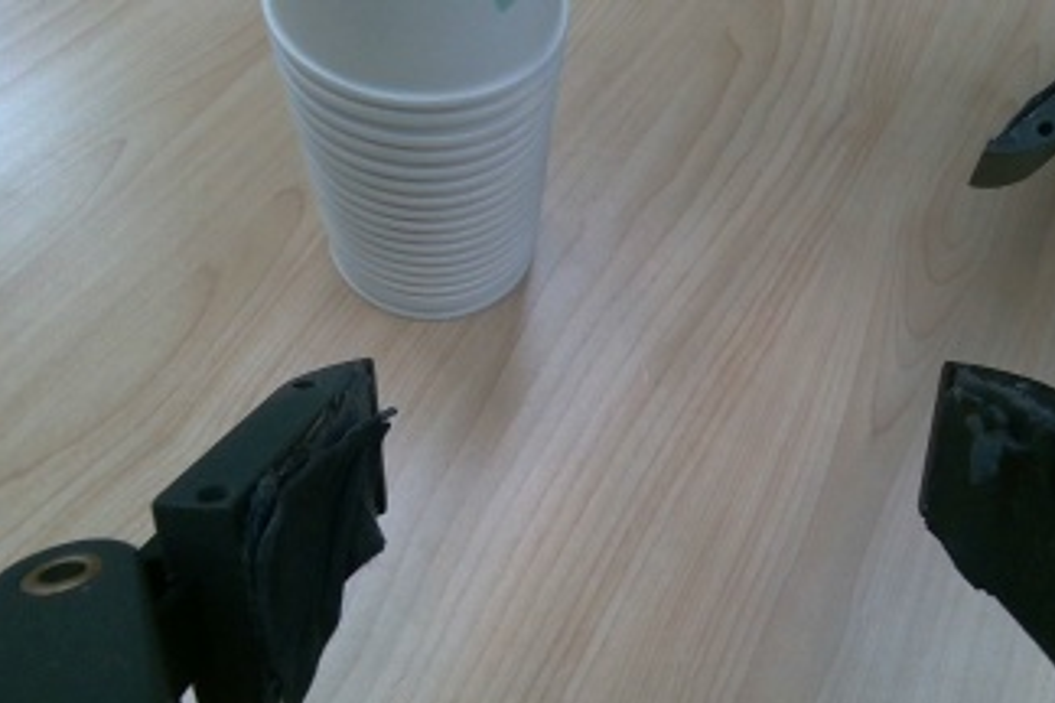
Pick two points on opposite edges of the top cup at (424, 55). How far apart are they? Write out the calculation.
True span ≈ 6.0 cm
Opposite edges: (284, 55), (551, 55)
Apparent span = 551 - 284 = 267 px
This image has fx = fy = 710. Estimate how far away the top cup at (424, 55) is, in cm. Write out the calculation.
Distance from the camera = focal length · true span / apparent span = 710 · 6.0 / 267 = 16.0 cm
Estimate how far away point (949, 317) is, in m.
0.272
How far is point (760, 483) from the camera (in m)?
0.232
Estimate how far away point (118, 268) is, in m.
0.232
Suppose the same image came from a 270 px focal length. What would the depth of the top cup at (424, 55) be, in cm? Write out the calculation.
Distance from the camera = focal length · true span / apparent span = 270 · 6.0 / 267 = 6.1 cm
